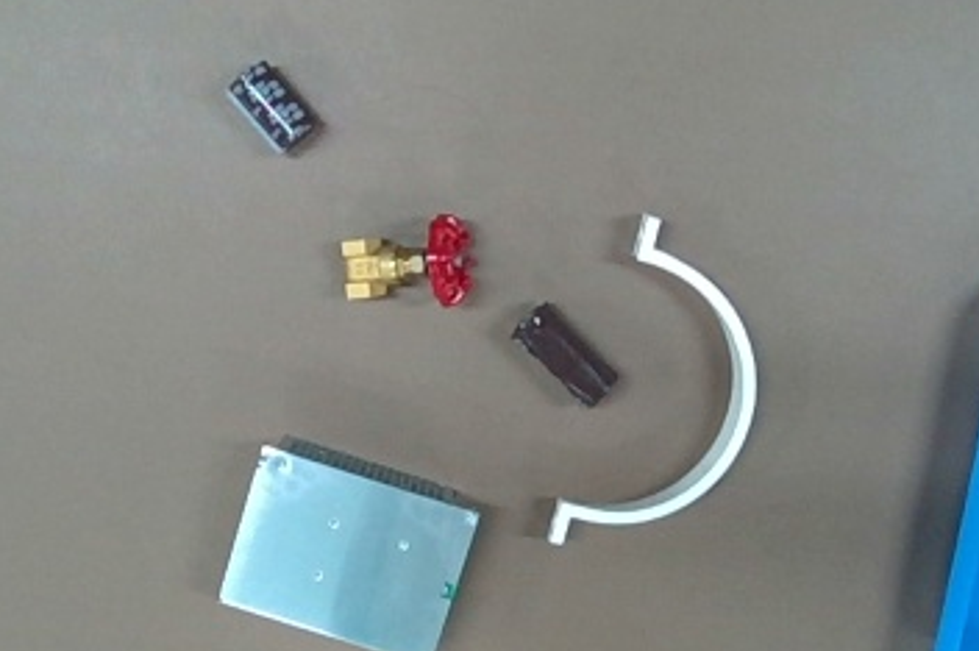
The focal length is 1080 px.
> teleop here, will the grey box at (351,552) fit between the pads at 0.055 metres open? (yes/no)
no
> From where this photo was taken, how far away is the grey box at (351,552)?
0.622 metres
